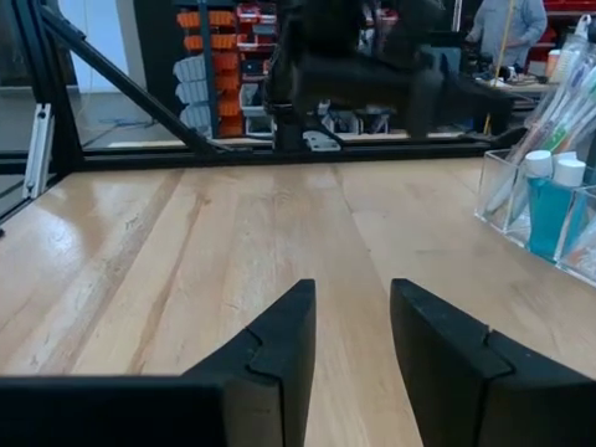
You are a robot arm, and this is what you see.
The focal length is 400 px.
- Which sits closer to the camera, the spot at <563, 139> or the spot at <505, 304>, in this frame?
- the spot at <505, 304>
- please estimate depth for the spot at <420, 153>
Roughly is fine.
- 27 inches
- Would you say the spot at <168, 25> is behind the spot at <96, 205>, depth-wise, from the camera's view? Reply YES or NO.
- YES
